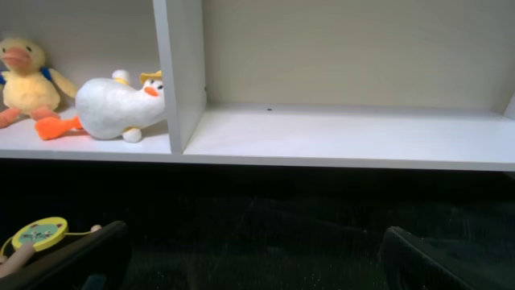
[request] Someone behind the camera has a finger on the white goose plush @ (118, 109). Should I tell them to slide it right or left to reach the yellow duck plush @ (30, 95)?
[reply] Left.
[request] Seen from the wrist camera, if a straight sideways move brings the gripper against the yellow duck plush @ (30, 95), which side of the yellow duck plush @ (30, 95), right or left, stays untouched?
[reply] Left.
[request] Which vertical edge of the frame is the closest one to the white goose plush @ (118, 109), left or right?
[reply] Left.
